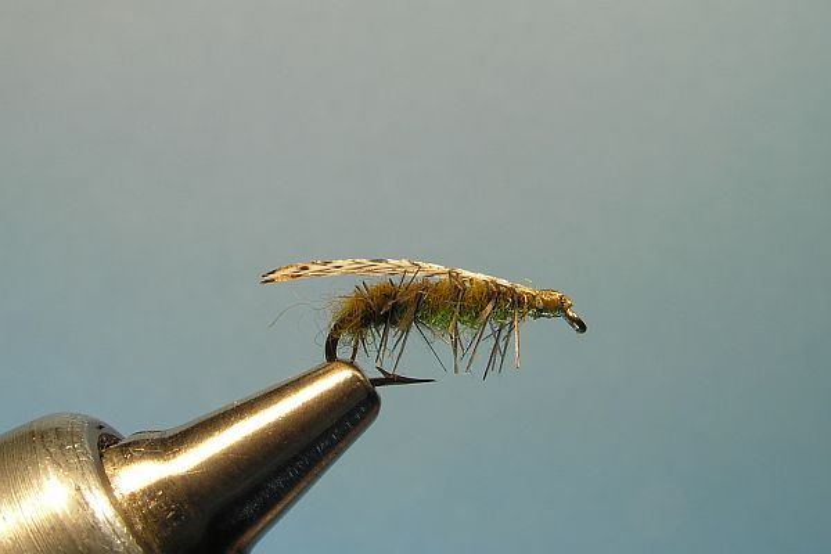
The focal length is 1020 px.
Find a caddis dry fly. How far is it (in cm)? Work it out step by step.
Position in the image: (428, 312)
Edge pixels: (262, 281), (583, 323)
Apparent size = sqrt((583 - 262)^2 + (323 - 281)^2) = 324 px
Physical size ≈ 1.6 cm
Depth = focal length * physical size / apparent size = 1020 * 1.6 / 324 = 5.0 cm
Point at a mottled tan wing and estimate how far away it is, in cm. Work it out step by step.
Position in the image: (377, 270)
Edge pixels: (266, 273), (526, 287)
Apparent size = sqrt((526 - 266)^2 + (287 - 273)^2) = 260 px
Physical size ≈ 1.3 cm
Depth = focal length * physical size / apparent size = 1020 * 1.3 / 260 = 5.1 cm
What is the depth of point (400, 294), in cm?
5.0
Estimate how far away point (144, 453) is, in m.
0.036
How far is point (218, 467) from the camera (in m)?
0.036
